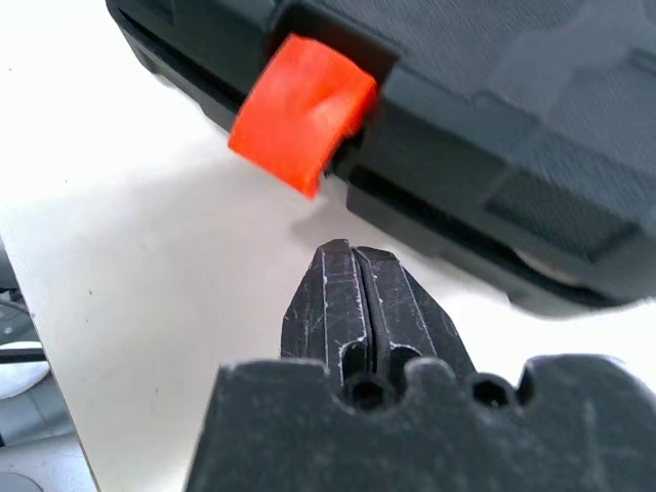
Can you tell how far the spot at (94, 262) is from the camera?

14.7 centimetres

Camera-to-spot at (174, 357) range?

13.7 centimetres

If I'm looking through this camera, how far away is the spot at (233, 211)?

15.7 centimetres

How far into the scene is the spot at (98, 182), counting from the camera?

15.9 centimetres

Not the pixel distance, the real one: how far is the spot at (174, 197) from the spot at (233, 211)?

2.4 centimetres

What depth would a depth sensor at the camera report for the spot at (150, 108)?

17.3 centimetres

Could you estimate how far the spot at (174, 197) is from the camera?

15.8 centimetres

